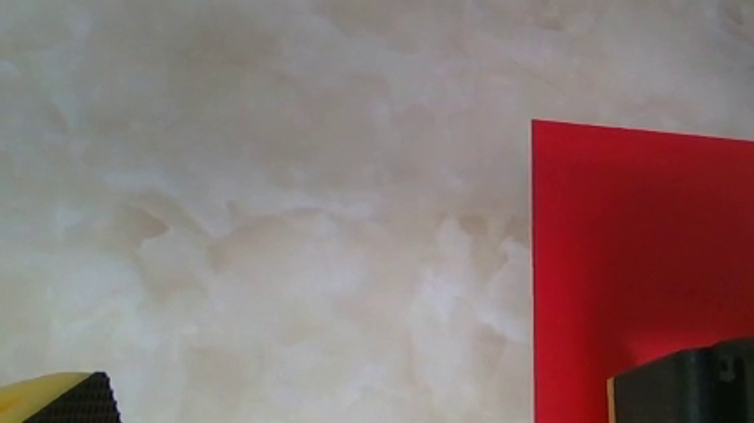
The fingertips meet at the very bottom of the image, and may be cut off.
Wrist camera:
(1) Tell me whether the jaws would still fall short of the red sheet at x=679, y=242 once pushed 20 centimeters along their axis.
Solution: no
(2) Tell me the sideways distance I'd have to cover to line up with the red sheet. In centimetres, please. Number only. Use signs: + is right.
Solution: +8.2
